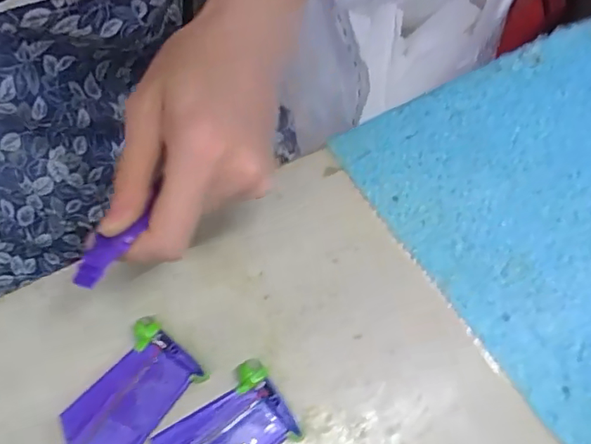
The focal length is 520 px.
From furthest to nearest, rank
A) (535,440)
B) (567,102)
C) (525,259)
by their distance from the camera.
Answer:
(567,102) → (525,259) → (535,440)

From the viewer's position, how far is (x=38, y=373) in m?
0.245

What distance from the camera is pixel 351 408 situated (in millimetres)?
258

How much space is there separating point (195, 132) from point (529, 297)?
20.1 cm

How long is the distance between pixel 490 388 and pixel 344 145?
15.6 cm

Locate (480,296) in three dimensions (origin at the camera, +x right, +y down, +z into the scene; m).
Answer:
(0.098, 0.041, 0.296)

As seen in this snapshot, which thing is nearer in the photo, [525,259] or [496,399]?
[496,399]

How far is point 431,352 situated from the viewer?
0.911 feet

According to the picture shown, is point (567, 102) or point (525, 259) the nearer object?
point (525, 259)

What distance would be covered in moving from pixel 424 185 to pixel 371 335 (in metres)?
0.097

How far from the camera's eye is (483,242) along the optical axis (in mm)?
308

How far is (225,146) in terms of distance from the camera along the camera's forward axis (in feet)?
0.690

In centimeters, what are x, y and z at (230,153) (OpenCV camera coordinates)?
(-2.7, -2.7, 21.2)

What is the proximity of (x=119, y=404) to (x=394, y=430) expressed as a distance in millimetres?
135

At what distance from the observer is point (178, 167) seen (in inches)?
8.22

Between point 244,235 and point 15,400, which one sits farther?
point 244,235

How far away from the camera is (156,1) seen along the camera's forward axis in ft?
0.869

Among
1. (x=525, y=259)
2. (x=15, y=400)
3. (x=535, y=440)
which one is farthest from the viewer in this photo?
(x=525, y=259)

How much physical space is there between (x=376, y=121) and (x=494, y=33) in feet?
1.298

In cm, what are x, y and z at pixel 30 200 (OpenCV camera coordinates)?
(-17.9, -1.5, 33.5)

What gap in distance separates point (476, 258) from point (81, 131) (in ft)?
0.836

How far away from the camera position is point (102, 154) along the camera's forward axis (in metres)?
0.348

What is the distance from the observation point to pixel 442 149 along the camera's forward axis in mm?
331
